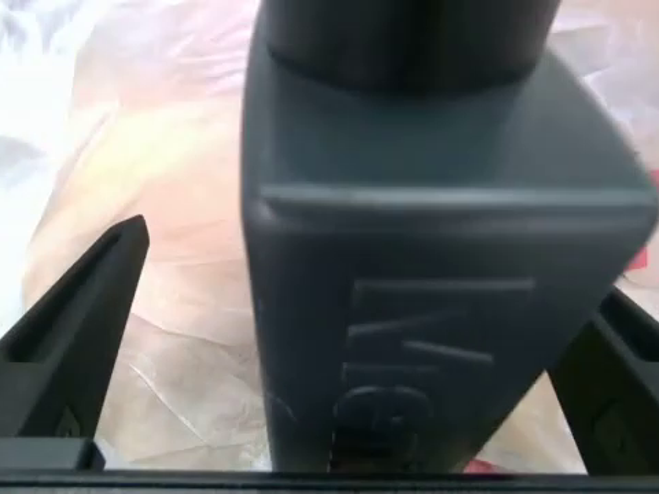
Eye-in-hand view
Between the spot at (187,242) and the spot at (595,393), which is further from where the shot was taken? spot at (187,242)
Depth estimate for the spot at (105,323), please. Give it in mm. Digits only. 89
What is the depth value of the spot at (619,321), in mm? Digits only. 89
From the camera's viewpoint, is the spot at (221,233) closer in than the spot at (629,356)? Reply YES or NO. NO
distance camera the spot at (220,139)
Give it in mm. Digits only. 191
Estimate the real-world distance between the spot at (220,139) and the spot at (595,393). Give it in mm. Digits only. 159
